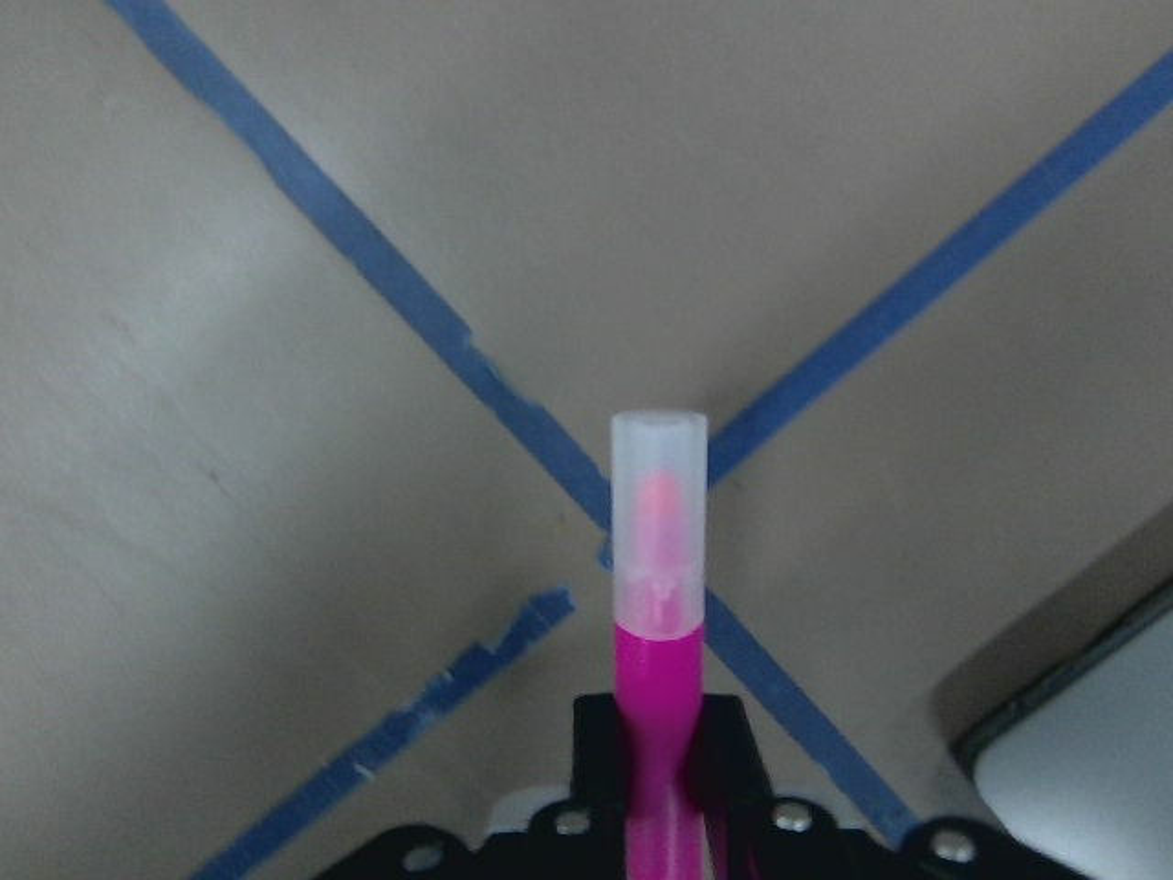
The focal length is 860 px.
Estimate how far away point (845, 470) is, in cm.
21.2
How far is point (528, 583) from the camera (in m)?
0.215
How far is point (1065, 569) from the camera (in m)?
0.219
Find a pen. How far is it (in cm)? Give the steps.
Position in the image: (657, 448)
Edge pixels: (616, 645), (701, 645)
Size in pixels = 701 - 616 = 85 px
Real size ≈ 1.5 cm
Distance from the camera = focal length * real size / size in pixels = 860 * 1.5 / 85 = 15.2 cm
